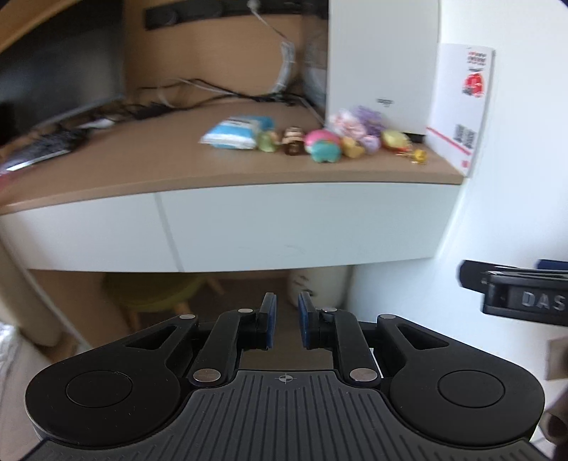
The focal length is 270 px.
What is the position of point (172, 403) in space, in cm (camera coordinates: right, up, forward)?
(-2.5, -3.9, 4.6)

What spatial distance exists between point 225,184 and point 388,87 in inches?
13.78

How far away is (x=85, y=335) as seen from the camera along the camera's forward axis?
2.014ft

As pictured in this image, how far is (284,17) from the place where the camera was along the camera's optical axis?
62.6 centimetres

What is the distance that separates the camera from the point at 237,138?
0.398 metres

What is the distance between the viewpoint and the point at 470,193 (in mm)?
372

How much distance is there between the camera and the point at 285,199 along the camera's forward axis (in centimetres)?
37.7

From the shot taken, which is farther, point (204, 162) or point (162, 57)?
point (162, 57)

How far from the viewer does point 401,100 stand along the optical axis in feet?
1.434

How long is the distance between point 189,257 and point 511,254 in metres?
0.512

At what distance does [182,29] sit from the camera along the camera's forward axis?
0.615 meters

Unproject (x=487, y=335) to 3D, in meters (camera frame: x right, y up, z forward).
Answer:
(0.336, -0.177, 0.318)

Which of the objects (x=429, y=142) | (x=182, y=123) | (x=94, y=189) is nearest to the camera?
(x=94, y=189)

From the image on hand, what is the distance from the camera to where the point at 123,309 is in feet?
2.915

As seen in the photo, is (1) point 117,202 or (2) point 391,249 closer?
(1) point 117,202

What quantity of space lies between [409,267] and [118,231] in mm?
629

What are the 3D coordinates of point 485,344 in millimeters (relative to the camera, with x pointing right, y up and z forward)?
(336, -195, 318)

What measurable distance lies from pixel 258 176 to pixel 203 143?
17.1 cm

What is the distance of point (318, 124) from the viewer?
548 millimetres

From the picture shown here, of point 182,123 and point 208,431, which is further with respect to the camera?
point 182,123

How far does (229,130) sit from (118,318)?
2.869 feet

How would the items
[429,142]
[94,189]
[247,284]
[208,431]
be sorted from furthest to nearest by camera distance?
1. [247,284]
2. [429,142]
3. [94,189]
4. [208,431]

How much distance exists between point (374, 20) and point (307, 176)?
1.056 ft
